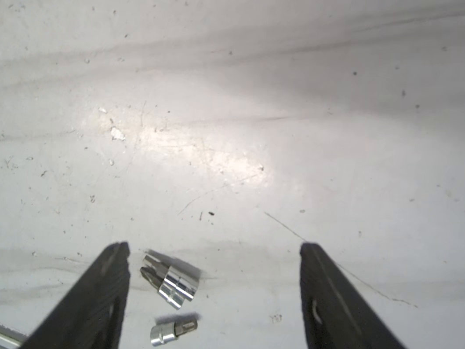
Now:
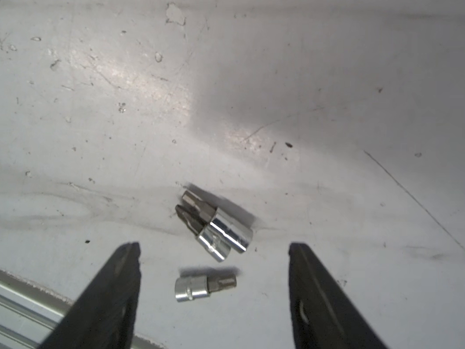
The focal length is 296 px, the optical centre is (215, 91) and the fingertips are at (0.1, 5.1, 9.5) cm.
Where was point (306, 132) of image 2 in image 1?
[221, 203]
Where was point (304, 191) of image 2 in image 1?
[231, 246]
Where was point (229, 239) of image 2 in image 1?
[179, 290]
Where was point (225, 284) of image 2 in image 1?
[188, 327]
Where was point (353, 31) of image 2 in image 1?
[234, 132]
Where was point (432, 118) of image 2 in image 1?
[303, 184]
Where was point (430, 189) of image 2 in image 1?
[319, 235]
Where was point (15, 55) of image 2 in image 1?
[17, 170]
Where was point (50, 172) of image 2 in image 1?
[49, 251]
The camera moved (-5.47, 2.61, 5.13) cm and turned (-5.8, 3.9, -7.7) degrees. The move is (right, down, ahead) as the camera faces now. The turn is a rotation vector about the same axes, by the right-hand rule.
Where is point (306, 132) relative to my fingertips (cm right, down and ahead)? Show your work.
Match in image 1: (221, 203)
Lens distortion: small
With the camera's turn undone = (221, 203) rotated by (5.8, -3.9, 7.7) degrees = (188, 169)
Disparity in x = 188 - 306 = -118 px
Pixels from centre = 188 - 215 = -27 px
Depth = (focal length * move right - pixels from centre * move ahead) / disparity = (296 * (-5.47) - (-27) * 5.13) / (-118) = (-1619.12 - (-138.51)) / (-118) = -1480.61 / (-118) = 12.5 cm
Right of the camera = (x - centre x) * depth / focal length = (306 - 215) * 12.5 / 296 = 3.8 cm
Down from the camera = (y - centre y) * depth / focal length = (132 - 91) * 12.5 / 296 = 1.7 cm
Offset = (right, down, depth) - fingertips = (3.8, 1.7, 12.5) - (0.1, 5.1, 9.5) = (3.7, -3.4, 3.0) cm
Between the fingers? no
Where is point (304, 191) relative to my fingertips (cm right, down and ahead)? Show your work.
Match in image 1: (231, 246)
Lens distortion: small
With the camera's turn undone = (231, 246) rotated by (5.8, -3.9, 7.7) degrees = (193, 209)
Disparity in x = 193 - 304 = -111 px
Pixels from centre = 193 - 215 = -22 px
Depth = (focal length * move right - pixels from centre * move ahead) / disparity = (296 * (-5.47) - (-22) * 5.13) / (-111) = (-1619.12 - (-112.86)) / (-111) = -1506.26 / (-111) = 13.6 cm
Right of the camera: about 4.1 cm
Down from the camera: about 4.3 cm
Offset = (right, down, depth) - fingertips = (4.1, 4.3, 13.6) - (0.1, 5.1, 9.5) = (4.0, -0.8, 4.1) cm
Between the fingers? no
